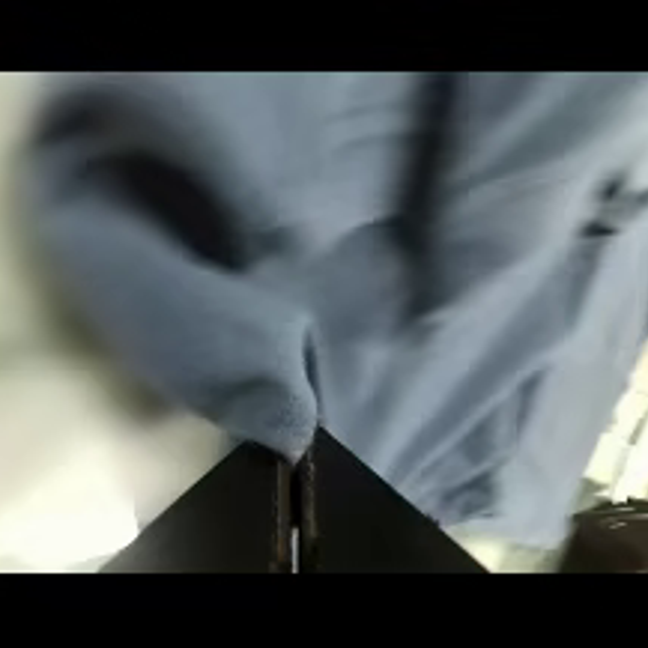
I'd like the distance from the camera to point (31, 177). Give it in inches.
5

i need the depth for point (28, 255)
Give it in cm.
13

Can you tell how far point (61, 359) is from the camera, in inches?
6

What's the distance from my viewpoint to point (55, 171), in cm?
13

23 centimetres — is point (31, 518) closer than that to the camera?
yes

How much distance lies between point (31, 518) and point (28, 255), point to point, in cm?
6

